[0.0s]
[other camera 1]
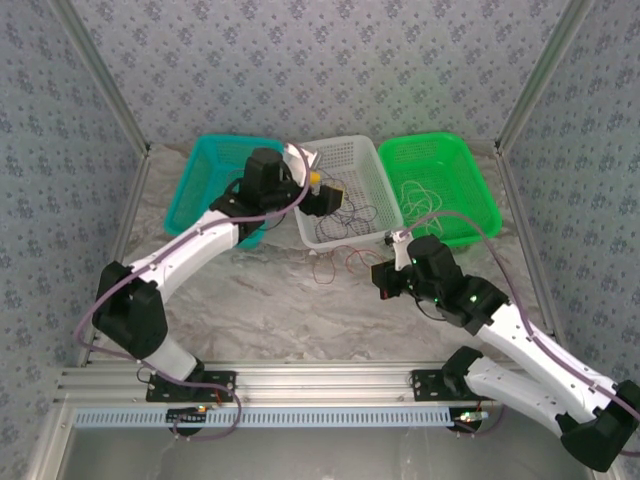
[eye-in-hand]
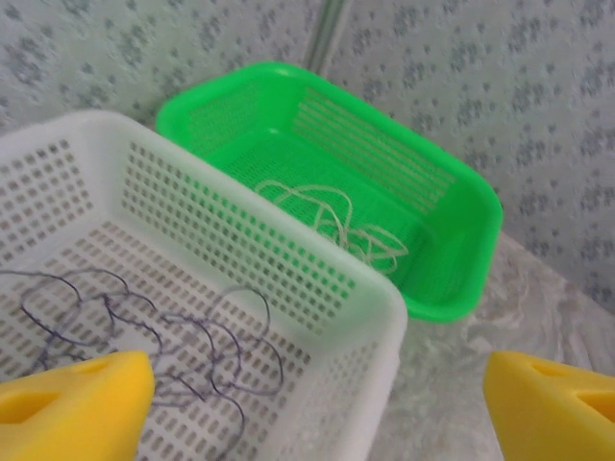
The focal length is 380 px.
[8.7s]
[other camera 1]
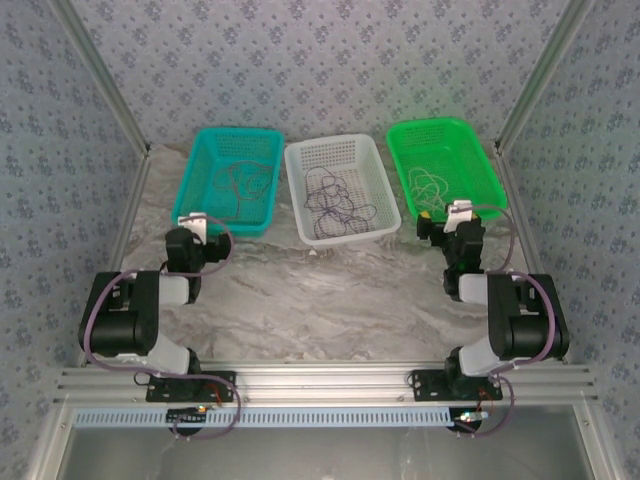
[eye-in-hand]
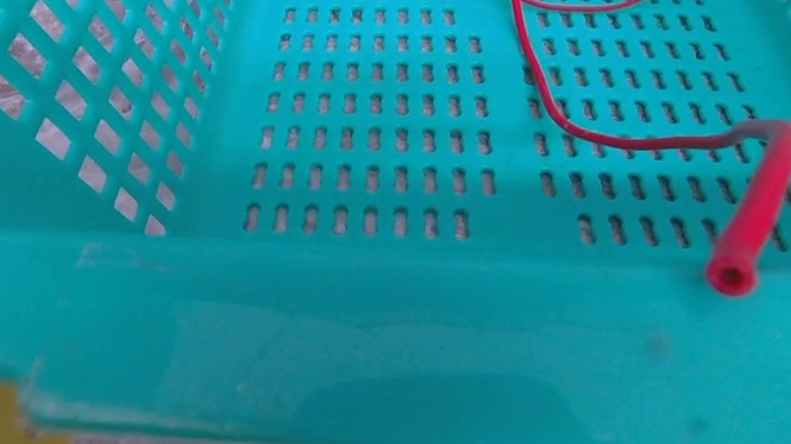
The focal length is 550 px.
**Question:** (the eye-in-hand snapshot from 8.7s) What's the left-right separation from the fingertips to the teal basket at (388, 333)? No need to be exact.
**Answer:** Right 3 mm.

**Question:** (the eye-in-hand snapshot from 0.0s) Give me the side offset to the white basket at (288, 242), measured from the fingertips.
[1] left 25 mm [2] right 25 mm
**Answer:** [1]

